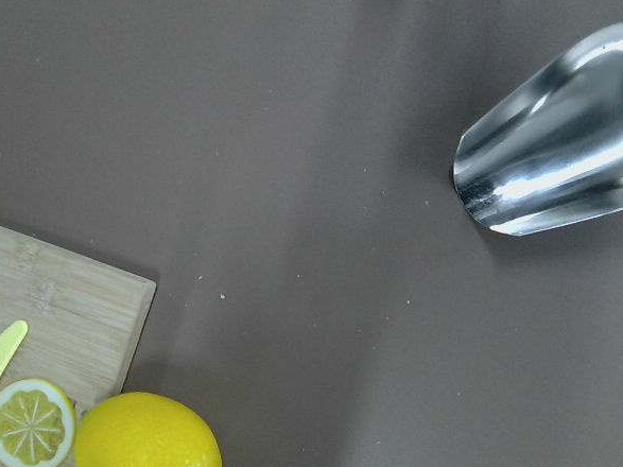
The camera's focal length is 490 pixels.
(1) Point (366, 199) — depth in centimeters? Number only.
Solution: 31.6
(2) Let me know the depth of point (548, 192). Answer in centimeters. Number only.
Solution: 28.8
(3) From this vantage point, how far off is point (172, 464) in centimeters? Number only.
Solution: 25.8
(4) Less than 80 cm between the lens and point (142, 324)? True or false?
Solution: True
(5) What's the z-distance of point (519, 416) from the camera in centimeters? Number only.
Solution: 29.2
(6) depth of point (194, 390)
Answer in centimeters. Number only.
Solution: 31.9
